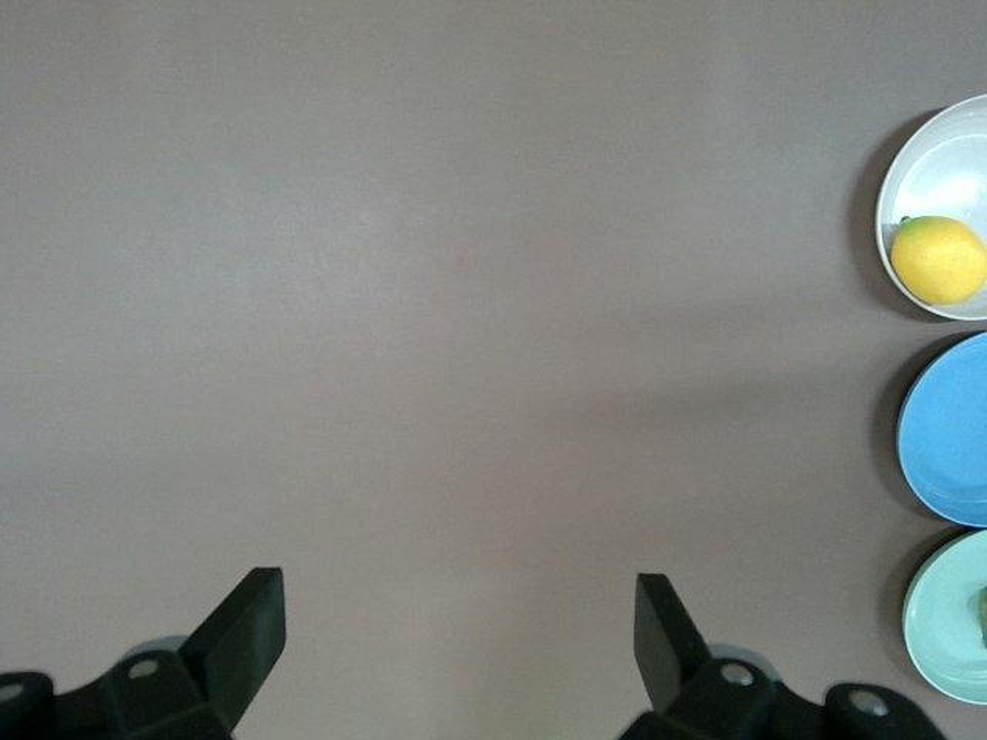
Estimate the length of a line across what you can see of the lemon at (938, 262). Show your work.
Real span ≈ 7.8 cm
Edge pixels: (938, 216), (938, 302)
Span in pixels = 302 − 216 = 86 px
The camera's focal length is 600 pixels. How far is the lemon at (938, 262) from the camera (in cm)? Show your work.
Distance from the camera = focal length × real span / span in pixels = 600 × 7.8 / 86 = 54.4 cm
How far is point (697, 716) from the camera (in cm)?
9.1
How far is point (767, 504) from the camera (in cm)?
60.1
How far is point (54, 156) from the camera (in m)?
0.540
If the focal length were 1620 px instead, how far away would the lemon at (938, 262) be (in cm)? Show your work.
Distance from the camera = focal length × real span / span in pixels = 1620 × 7.8 / 86 = 146.9 cm
